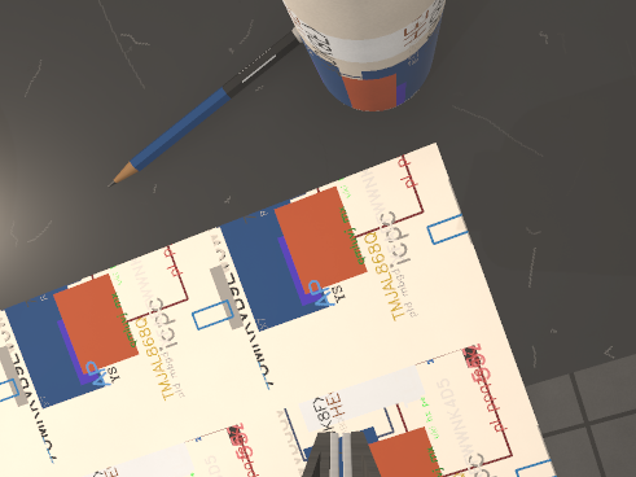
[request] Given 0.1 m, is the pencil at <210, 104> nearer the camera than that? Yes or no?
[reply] No
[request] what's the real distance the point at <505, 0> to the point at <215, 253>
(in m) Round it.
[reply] Roughly 0.18 m
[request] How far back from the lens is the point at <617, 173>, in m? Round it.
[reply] Roughly 0.22 m
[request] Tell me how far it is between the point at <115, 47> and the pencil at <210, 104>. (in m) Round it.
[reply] Roughly 0.06 m
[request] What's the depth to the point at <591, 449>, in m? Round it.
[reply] Roughly 0.22 m
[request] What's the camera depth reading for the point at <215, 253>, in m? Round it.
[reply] Roughly 0.25 m
